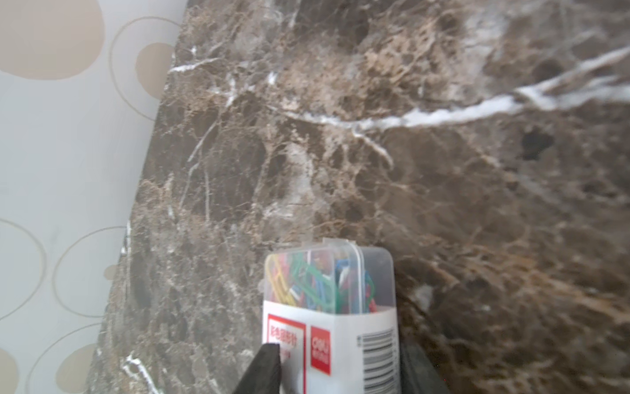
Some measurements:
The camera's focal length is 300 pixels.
1. For this image, is the camera closer to the patterned side wall at 31,158 or not, when compared with the paper clip box at 330,295? (Y/N)
N
2. How far away from the viewer does the spot at 553,31 sit?
about 8.2 centimetres
3. Is the spot at 625,14 less than 20 centimetres out from the lens? (Y/N)
Y
4. Please verify whether the lens is less than 20 centimetres from the spot at 122,121. (Y/N)
N
5. Which is nearer to the camera, would you say: the spot at 159,45 or the spot at 162,236?
the spot at 162,236
6. Who's closer to the camera, the spot at 60,131 or the spot at 486,242?
the spot at 486,242
